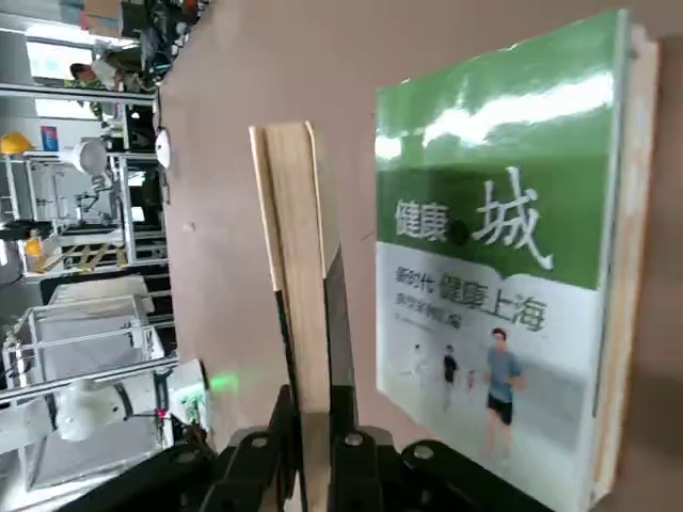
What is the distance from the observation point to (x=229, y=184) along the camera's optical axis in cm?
85.0

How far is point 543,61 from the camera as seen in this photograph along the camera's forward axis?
187 mm

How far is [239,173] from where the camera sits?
2.570ft

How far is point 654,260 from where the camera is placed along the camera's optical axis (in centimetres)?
19.6

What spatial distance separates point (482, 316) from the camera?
0.240 metres

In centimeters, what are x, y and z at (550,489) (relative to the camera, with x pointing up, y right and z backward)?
(-11.9, 10.7, -21.1)

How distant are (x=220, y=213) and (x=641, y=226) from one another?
869mm

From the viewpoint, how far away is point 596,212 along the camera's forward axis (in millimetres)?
177

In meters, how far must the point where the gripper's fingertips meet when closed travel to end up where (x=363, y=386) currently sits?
0.308

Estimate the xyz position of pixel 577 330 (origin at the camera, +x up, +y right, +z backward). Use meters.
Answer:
(-0.034, 0.109, -0.190)

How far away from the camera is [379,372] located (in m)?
0.343

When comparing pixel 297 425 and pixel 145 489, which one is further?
pixel 297 425

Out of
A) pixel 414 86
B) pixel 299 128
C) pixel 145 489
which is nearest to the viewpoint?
pixel 145 489

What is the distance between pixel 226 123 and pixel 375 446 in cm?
82.9

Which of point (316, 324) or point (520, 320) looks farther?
point (520, 320)

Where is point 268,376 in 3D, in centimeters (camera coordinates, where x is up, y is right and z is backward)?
(-21.5, -13.6, -75.1)

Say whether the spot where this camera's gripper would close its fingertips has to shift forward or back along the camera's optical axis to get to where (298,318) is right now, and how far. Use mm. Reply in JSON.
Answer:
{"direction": "back", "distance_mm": 29}

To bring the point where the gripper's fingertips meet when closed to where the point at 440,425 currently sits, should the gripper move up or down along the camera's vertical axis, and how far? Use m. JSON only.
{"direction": "down", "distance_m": 0.060}

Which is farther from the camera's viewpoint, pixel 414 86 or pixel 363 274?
pixel 363 274

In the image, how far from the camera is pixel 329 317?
0.128m

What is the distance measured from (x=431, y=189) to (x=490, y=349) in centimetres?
10.5

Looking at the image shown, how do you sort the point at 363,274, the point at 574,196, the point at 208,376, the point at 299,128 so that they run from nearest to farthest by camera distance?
the point at 299,128 < the point at 574,196 < the point at 363,274 < the point at 208,376

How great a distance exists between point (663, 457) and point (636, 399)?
2.7 cm

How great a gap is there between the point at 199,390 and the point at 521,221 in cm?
125.9

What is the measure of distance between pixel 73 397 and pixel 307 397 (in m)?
1.289

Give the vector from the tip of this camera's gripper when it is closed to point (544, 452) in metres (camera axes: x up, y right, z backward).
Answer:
(-0.046, 0.113, -0.056)

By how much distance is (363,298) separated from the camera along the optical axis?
43.3 centimetres
